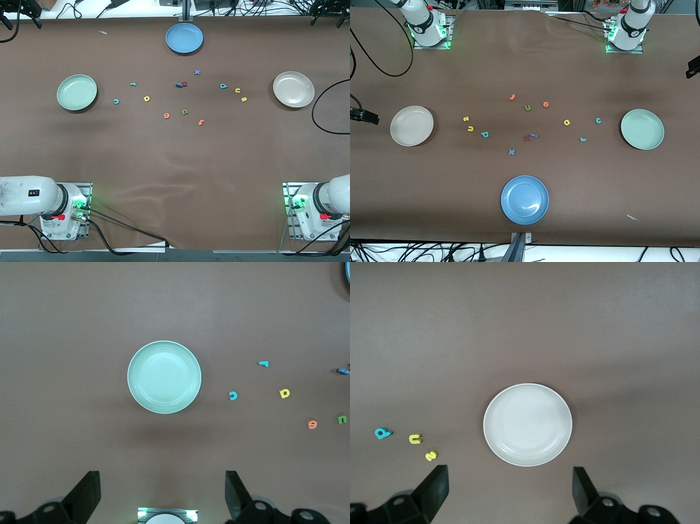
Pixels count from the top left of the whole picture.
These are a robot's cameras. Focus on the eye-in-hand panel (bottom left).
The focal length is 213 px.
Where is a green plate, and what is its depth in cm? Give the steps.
Position in the image: (163, 377)
Endpoints: (127, 377), (201, 377)
Size in pixels = 201 - 127 = 74 px
Actual size ≈ 19.9 cm
Depth = focal length · actual size / size in pixels = 213 · 19.9 / 74 = 57.3 cm
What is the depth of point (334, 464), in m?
0.655
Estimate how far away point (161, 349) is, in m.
0.566
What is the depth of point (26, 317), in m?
0.556
